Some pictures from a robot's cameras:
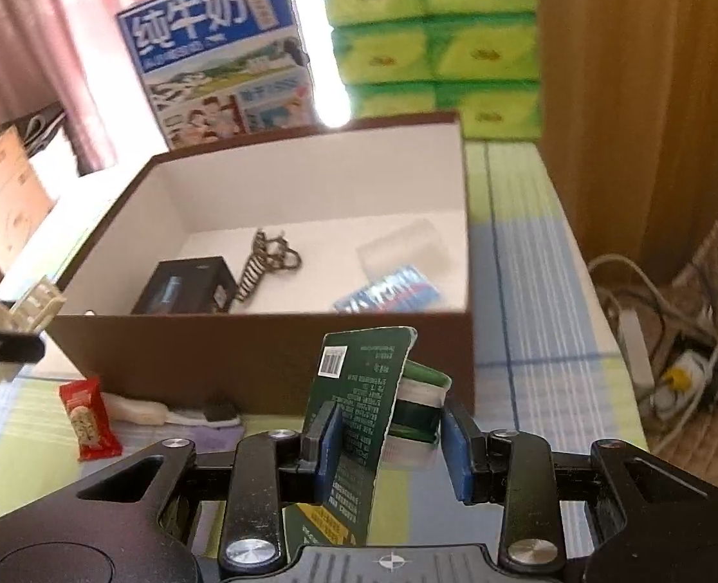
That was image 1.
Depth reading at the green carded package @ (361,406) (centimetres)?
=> 13.2 cm
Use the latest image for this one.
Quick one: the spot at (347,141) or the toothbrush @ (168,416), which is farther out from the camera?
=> the spot at (347,141)
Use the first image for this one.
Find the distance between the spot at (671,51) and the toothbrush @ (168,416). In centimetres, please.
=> 81.3 cm
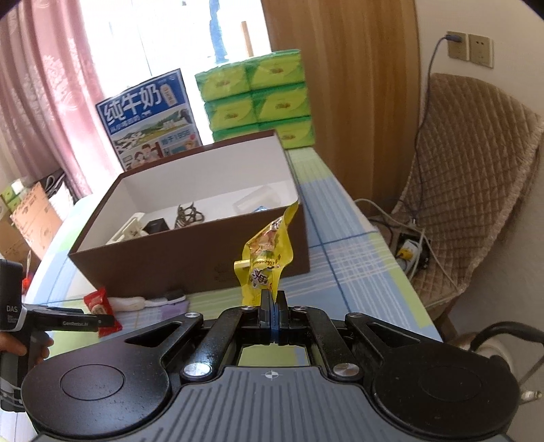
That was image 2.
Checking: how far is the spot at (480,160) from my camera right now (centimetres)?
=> 45.8 cm
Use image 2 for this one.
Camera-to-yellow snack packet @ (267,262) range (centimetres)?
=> 13.2 cm
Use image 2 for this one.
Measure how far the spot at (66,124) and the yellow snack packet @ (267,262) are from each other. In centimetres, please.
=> 179.1 cm
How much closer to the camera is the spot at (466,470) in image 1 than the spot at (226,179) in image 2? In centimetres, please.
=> 40.7 cm
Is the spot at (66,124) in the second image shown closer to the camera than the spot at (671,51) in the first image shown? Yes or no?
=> no
